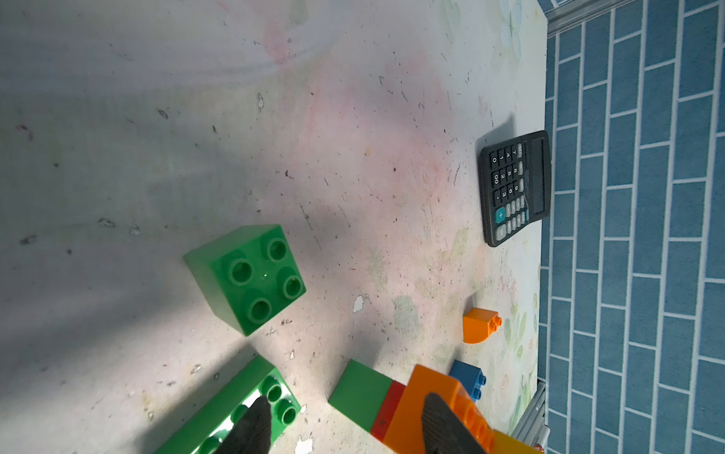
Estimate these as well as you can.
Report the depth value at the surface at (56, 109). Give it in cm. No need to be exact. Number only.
9
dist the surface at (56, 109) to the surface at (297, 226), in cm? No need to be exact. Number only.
10
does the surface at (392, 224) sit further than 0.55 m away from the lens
no
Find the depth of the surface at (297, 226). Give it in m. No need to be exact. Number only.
0.16
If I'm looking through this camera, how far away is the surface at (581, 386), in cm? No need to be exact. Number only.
59
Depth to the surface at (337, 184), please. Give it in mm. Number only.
183
